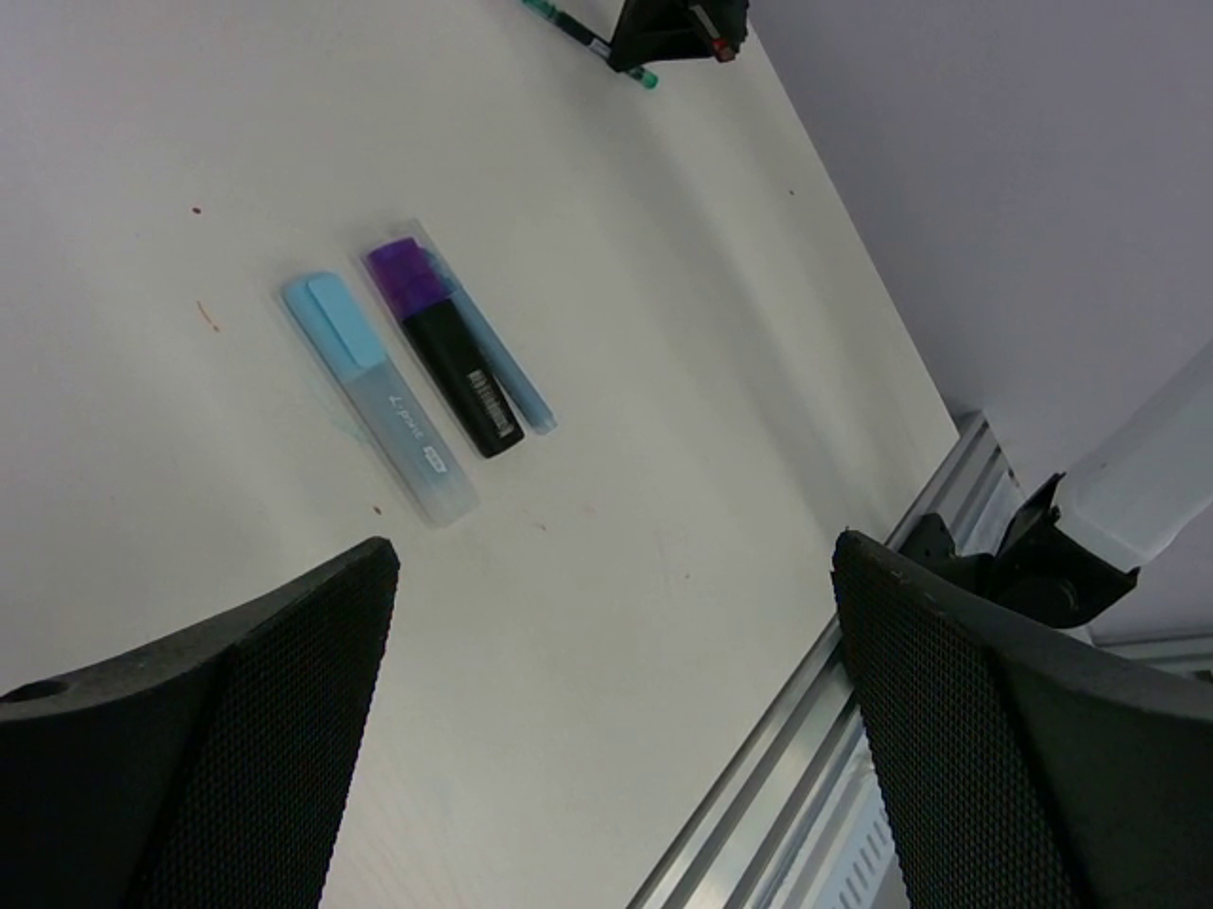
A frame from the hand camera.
In order to be centred horizontally, the blue pen near (323, 303) would have to be shifted to the right.
Since the blue pen near (323, 303) won't move, the marker near (641, 74) must go to the left in the image to meet it.
In terms of distance from the viewer, the marker near (641, 74) is, compared with the blue pen near (323, 303), farther.
The vertical direction in the picture that takes the blue pen near (323, 303) to the marker near (641, 74) is up.
